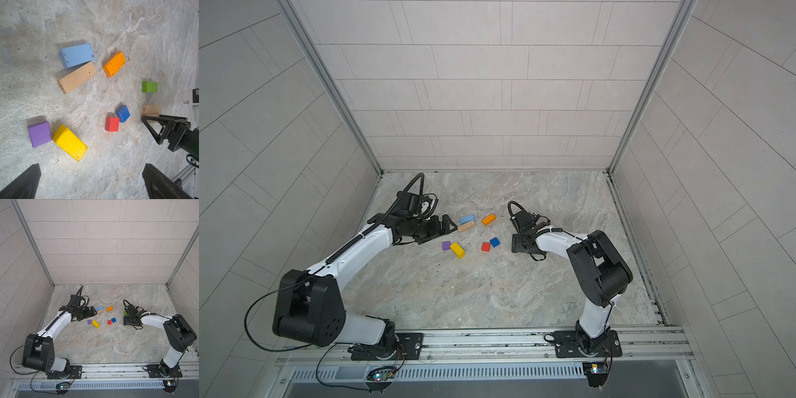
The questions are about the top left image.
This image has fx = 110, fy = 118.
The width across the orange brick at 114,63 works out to 3.1 cm.
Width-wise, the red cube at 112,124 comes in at 3.2 cm.
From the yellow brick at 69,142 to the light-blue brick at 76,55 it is 14.1 cm.
